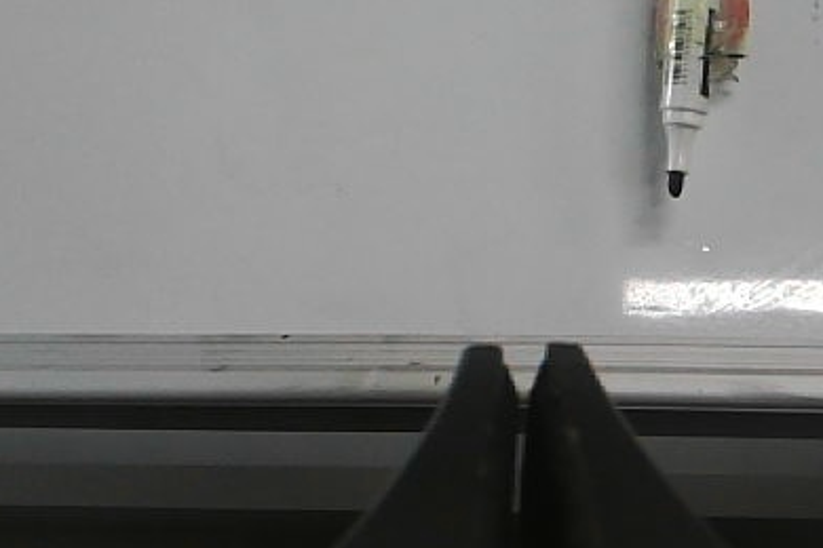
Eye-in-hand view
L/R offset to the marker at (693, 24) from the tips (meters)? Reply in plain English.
The horizontal offset in the image from the tool tip to the marker at (693, 24) is 0.055 m to the right.
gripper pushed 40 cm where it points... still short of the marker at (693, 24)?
No
